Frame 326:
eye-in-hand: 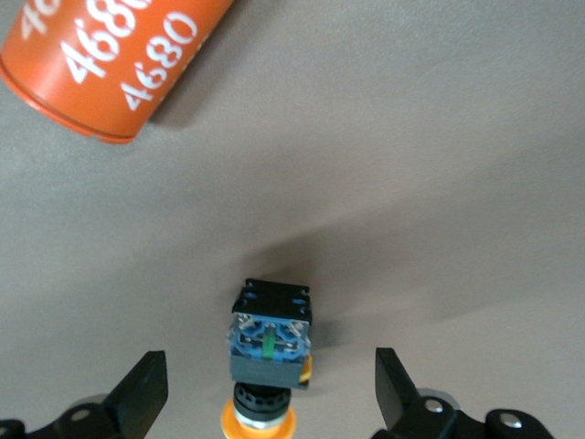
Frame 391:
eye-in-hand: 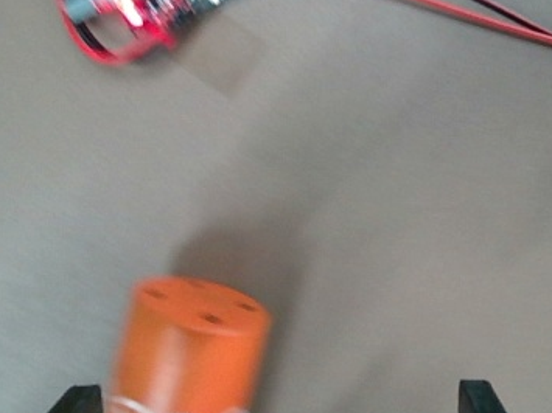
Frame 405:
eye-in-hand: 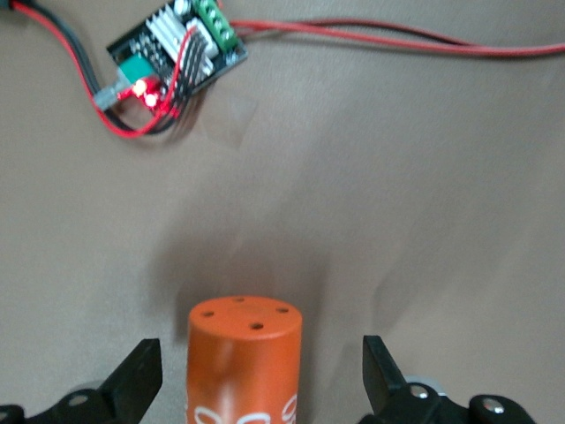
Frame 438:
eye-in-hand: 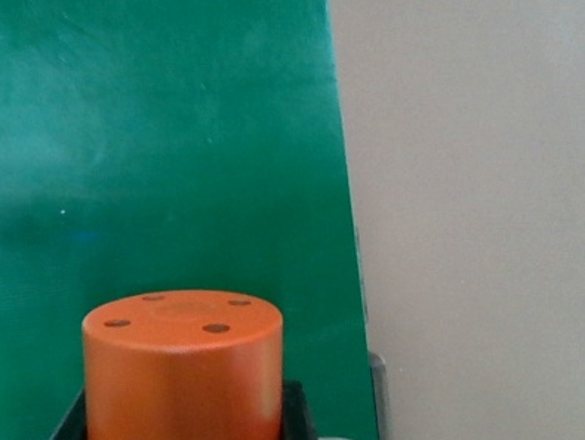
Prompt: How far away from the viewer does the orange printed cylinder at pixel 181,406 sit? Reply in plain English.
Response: As far as I can tell, the orange printed cylinder at pixel 181,406 is 11.0 centimeters from the camera.

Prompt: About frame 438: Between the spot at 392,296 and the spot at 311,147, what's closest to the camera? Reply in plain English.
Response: Of the spot at 392,296 and the spot at 311,147, the camera is closer to the spot at 311,147.

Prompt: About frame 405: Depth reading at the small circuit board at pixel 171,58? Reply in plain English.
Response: The small circuit board at pixel 171,58 appears at a camera distance of 14.0 centimeters.

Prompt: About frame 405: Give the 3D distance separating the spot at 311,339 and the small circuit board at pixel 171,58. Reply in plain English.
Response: The real-world distance between the spot at 311,339 and the small circuit board at pixel 171,58 is approximately 13.8 centimeters.

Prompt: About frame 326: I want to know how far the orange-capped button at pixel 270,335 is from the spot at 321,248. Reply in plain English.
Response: The Euclidean distance from the orange-capped button at pixel 270,335 to the spot at 321,248 measures 4.5 centimeters.

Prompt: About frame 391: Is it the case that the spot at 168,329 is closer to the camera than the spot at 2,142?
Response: Yes

